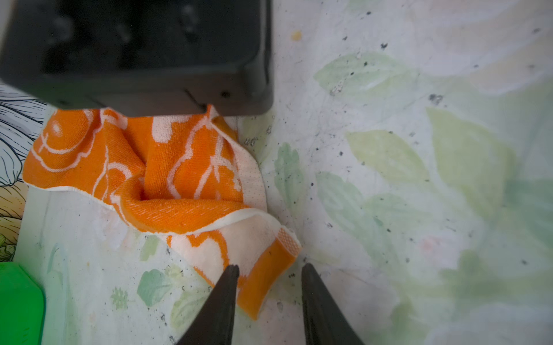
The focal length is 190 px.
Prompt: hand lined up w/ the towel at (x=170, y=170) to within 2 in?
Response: No.

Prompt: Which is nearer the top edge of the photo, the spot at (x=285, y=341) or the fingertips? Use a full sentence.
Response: The fingertips are closer to the top edge than the spot at (x=285, y=341).

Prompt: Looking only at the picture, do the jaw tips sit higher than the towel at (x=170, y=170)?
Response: No.

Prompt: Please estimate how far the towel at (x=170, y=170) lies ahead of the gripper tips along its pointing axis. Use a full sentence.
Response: The forward distance from the fingertips along the gripper's axis to the towel at (x=170, y=170) is 86 mm.

